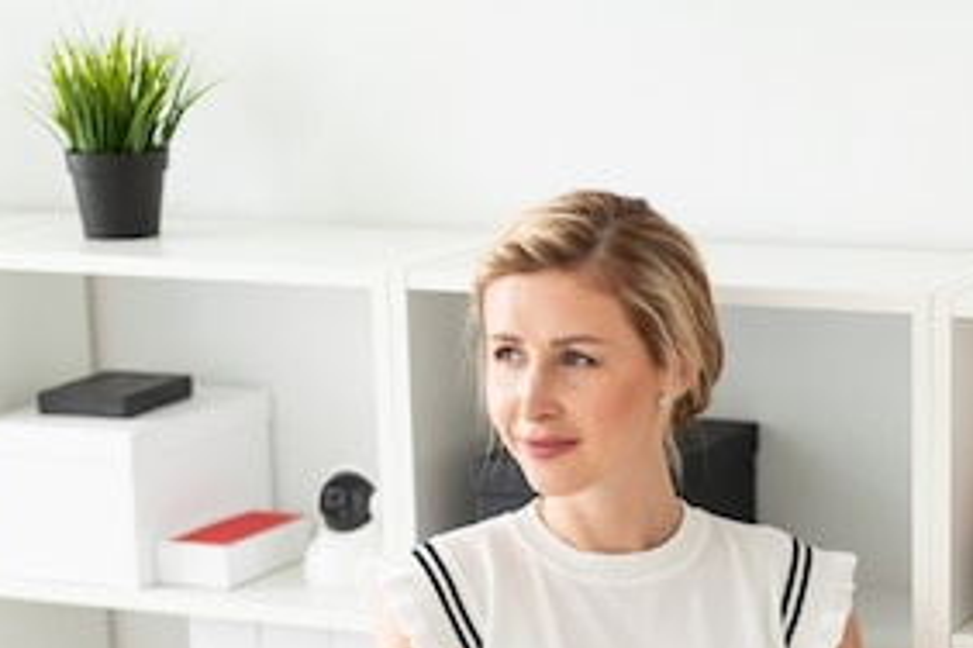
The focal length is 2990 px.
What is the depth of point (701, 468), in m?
3.107
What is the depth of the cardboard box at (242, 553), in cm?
333.0
